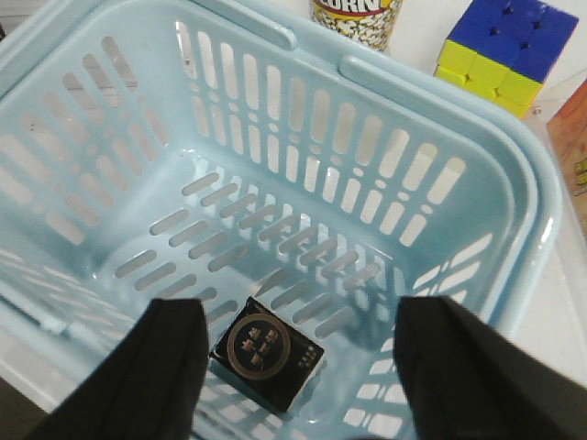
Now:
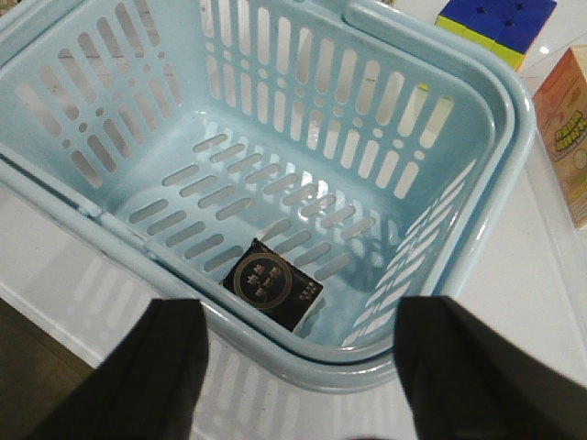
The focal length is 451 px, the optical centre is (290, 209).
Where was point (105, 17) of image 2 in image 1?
[72, 69]
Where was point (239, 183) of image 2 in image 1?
[233, 229]
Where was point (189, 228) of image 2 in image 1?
[180, 281]
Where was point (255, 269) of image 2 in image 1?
[250, 333]
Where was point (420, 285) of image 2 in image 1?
hidden
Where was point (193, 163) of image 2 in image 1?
[183, 208]
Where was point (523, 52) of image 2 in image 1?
[541, 81]
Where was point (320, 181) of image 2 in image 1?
[319, 225]
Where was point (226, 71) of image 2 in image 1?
[213, 112]
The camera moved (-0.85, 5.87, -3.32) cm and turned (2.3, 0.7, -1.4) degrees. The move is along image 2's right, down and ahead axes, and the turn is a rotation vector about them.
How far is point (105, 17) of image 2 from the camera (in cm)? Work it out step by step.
Same point in image 1: (72, 69)
Lens distortion: small
Corrected for the turn = (72, 69) rotated by (-2.3, -0.7, 1.4) degrees = (71, 83)
Disparity in y = 83 - 17 = 66 px
Pixels from centre = 83 - 209 = -126 px
Depth = (focal length × move down - pixels from centre × move ahead) / disparity = (451 × 5.87 - (-126) × (-3.32)) / 66 = (2647.37 - 418.32) / 66 = 2229.05 / 66 = 33.8 cm
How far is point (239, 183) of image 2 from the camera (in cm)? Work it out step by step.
Same point in image 1: (233, 229)
Lens distortion: small
Corrected for the turn = (233, 229) rotated by (-2.3, -0.7, 1.4) degrees = (227, 246)
Disparity in y = 246 - 183 = 63 px
Pixels from centre = 246 - 209 = 37 px
Depth = (focal length × move down - pixels from centre × move ahead) / disparity = (451 × 5.87 - 37 × (-3.32)) / 63 = (2647.37 - (-122.84)) / 63 = 2770.21 / 63 = 44.0 cm
